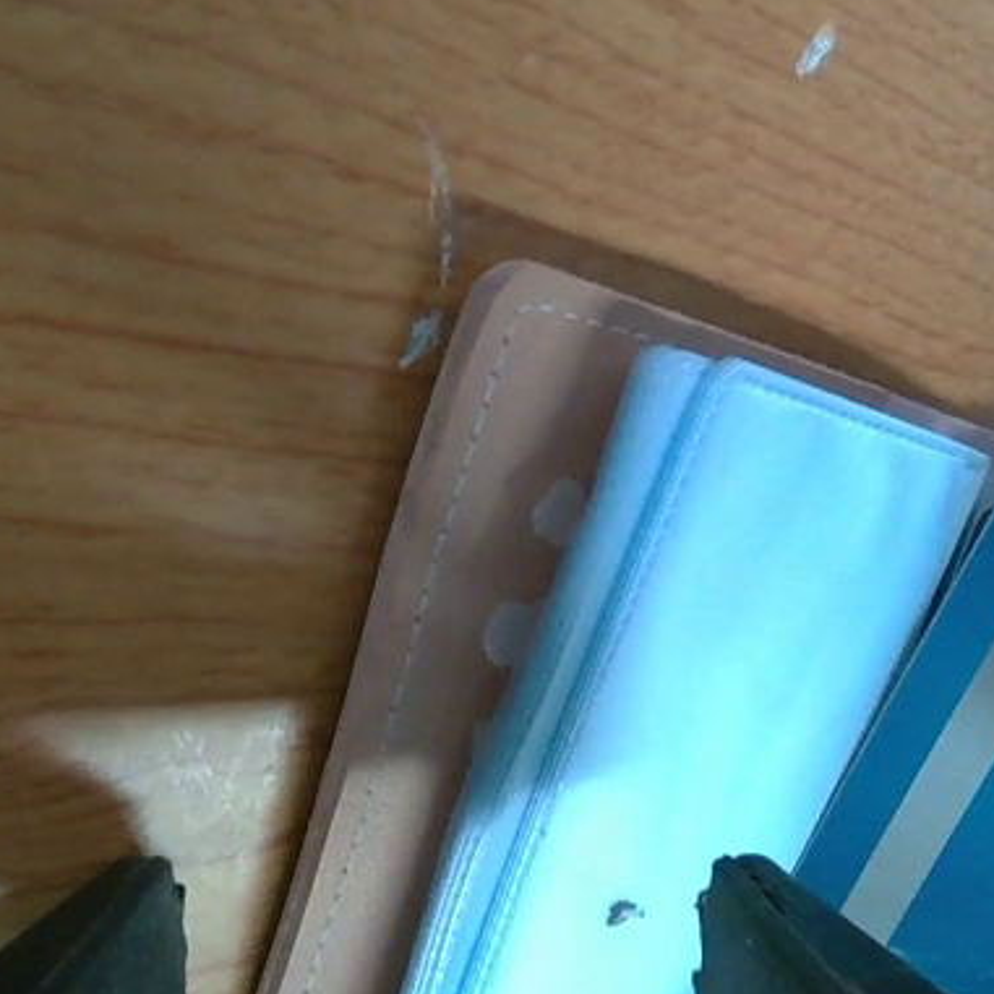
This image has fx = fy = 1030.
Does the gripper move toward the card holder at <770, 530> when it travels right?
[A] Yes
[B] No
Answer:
A
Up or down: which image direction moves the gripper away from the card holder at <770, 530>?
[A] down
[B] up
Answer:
A
